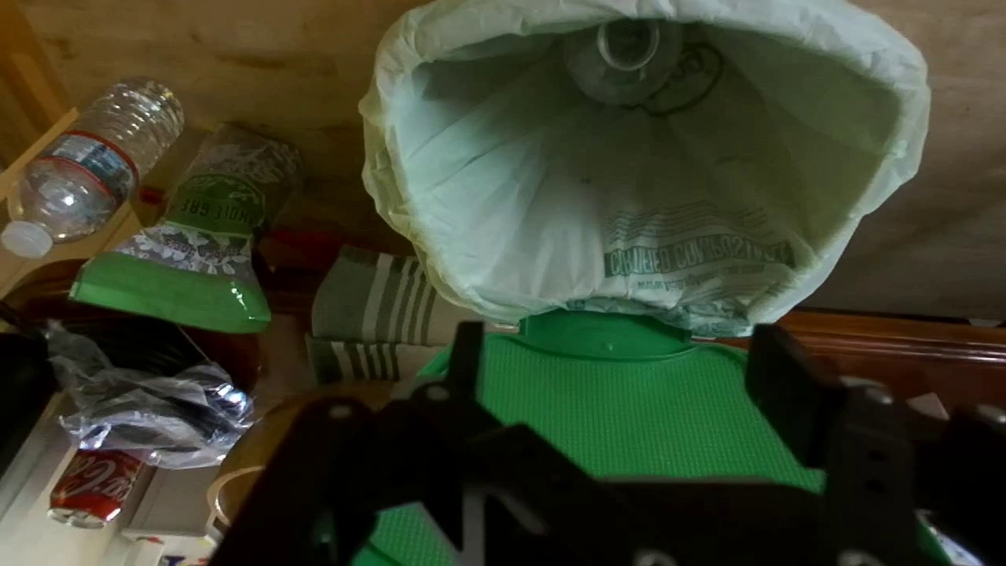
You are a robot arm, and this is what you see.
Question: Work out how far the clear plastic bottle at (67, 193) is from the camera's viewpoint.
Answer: Depth: 42.5 cm.

